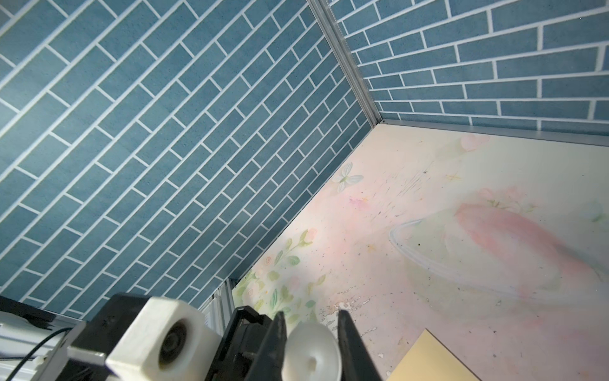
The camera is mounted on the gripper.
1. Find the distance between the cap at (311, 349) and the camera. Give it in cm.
8.2 centimeters
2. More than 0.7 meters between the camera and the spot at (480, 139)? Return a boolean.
false
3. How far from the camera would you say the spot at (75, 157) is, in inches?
18.4 inches
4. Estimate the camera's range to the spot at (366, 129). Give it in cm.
79.3 centimeters
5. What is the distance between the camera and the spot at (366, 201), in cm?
55.4 centimeters
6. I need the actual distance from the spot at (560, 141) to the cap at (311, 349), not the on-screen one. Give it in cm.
55.0 centimeters
